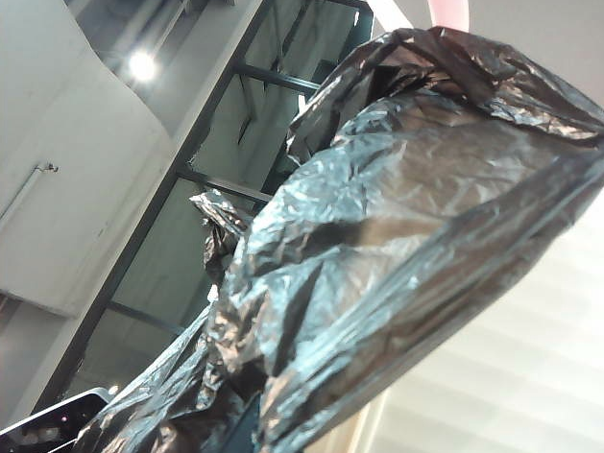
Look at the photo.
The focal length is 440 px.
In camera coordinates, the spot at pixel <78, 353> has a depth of 9.5 ft.
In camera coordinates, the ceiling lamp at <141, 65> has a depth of 11.3 ft.
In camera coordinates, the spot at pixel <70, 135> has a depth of 8.6 ft.
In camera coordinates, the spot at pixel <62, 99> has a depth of 8.3 ft.
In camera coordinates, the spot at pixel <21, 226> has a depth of 7.9 ft.
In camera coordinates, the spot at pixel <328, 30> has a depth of 13.9 ft.
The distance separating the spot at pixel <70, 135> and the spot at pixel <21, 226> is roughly 1.9 ft.
